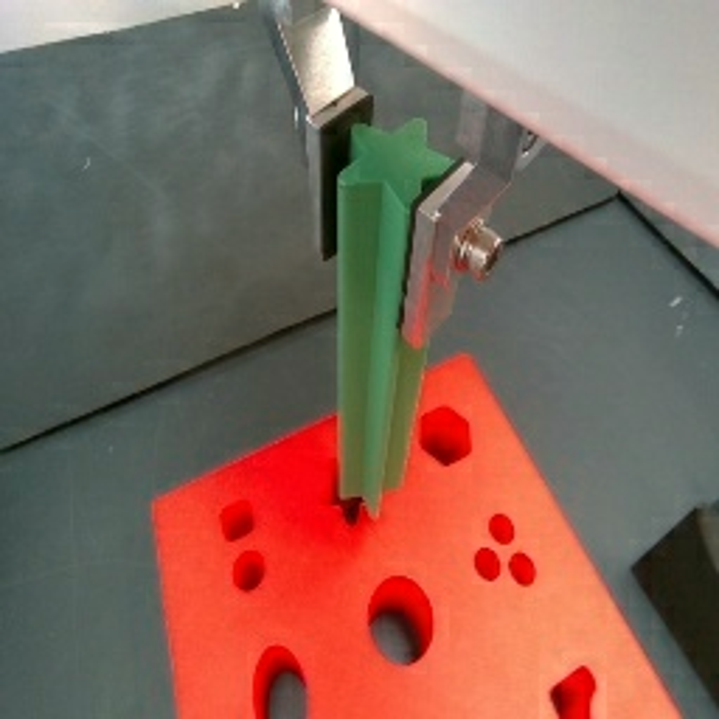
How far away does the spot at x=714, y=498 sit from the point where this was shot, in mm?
327 millimeters

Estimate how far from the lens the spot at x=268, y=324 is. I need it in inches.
15.2 inches

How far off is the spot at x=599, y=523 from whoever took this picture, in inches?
12.5 inches

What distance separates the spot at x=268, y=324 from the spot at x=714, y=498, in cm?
36.5 centimeters

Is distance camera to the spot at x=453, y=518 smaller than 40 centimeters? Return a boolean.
true

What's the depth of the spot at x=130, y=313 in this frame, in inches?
13.8 inches

